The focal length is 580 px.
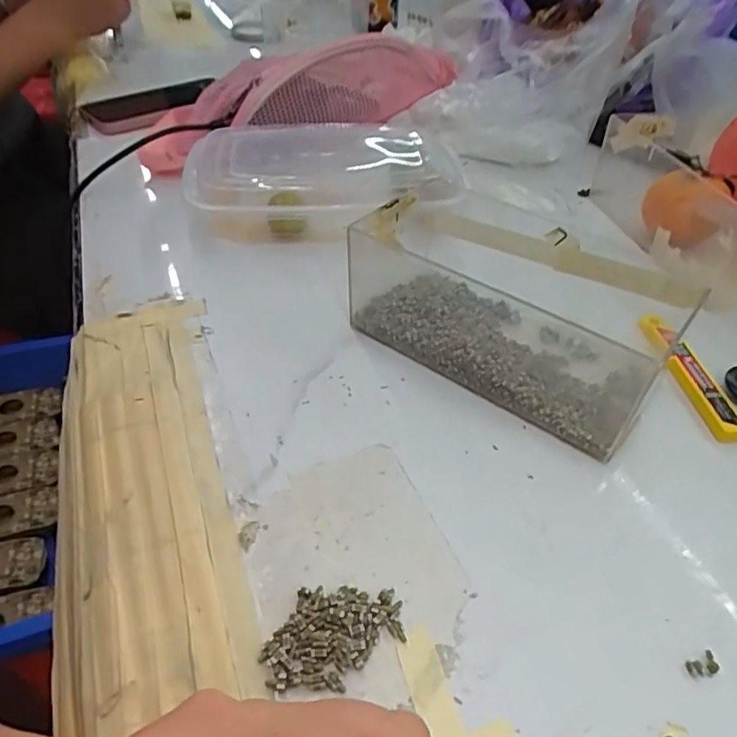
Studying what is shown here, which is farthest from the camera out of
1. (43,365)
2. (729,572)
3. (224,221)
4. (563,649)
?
(43,365)

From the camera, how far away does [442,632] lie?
233 millimetres

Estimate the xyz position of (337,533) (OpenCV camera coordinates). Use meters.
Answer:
(-0.014, 0.075, 0.263)

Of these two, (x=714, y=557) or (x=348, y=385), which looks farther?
(x=348, y=385)

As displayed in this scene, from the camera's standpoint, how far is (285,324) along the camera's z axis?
386mm

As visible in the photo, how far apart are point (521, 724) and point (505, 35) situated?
0.530 metres

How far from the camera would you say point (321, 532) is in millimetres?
263

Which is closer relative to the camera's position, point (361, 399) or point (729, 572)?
point (729, 572)

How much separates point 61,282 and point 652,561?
0.830 meters

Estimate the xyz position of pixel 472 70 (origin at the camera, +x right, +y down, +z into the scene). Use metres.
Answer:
(0.103, -0.295, 0.577)

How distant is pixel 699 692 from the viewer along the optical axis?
219 millimetres

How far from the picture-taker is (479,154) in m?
0.575

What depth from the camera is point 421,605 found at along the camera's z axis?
0.241 meters

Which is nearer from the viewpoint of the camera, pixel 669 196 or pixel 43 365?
pixel 669 196

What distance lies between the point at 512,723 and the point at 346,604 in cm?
7.4

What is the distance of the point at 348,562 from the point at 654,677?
0.416 ft

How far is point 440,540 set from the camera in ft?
0.868

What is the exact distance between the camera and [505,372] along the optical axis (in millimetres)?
320

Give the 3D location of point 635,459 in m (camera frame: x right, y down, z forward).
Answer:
(0.139, 0.047, 0.301)

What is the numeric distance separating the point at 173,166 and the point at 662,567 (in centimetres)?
47.3

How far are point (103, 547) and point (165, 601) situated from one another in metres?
0.040

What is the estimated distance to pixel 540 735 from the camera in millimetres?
207

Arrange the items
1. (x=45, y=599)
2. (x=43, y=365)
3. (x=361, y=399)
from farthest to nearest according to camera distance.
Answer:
1. (x=43, y=365)
2. (x=45, y=599)
3. (x=361, y=399)
